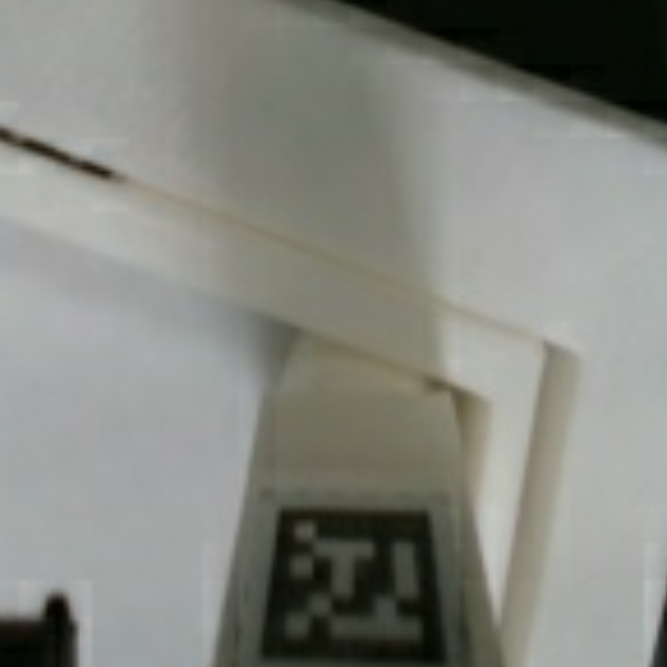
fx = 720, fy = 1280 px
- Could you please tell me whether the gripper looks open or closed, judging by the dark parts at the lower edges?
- It appears open
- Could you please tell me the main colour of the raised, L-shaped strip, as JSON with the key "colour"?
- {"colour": "white"}
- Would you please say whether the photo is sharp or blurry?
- Blurry and low resolution
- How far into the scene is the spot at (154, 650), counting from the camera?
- 157 millimetres
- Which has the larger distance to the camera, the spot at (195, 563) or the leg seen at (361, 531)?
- the spot at (195, 563)
